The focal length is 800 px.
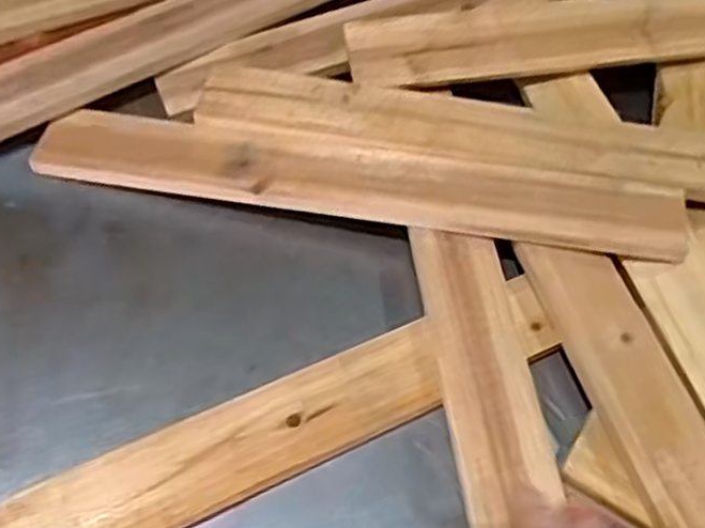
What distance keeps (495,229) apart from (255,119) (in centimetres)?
20.3

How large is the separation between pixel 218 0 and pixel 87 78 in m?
0.136

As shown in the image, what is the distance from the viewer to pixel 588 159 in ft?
1.994

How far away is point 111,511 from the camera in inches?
18.41

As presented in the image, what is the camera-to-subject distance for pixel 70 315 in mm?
554

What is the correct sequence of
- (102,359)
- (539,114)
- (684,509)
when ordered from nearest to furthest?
(684,509) < (102,359) < (539,114)

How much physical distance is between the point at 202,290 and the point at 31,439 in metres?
0.145

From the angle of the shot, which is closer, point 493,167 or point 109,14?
point 493,167

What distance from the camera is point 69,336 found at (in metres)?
0.546

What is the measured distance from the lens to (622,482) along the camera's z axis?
0.496 meters

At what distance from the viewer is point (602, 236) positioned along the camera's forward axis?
565 millimetres

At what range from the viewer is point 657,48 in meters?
0.672

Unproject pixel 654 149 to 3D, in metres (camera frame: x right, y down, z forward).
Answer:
(0.236, -0.090, 0.615)

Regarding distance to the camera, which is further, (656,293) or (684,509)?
(656,293)

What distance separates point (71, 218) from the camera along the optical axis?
0.593m

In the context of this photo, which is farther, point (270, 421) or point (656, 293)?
point (656, 293)

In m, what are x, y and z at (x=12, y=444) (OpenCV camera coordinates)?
(-0.211, 0.112, 0.502)

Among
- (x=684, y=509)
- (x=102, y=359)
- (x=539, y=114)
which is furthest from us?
(x=539, y=114)

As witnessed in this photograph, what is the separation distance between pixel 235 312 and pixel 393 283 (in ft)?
0.375

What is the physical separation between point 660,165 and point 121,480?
443 mm

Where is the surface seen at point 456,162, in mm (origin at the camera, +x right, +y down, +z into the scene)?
(77, -75, 591)

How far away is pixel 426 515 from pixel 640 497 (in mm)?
133

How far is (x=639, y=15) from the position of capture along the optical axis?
662 mm
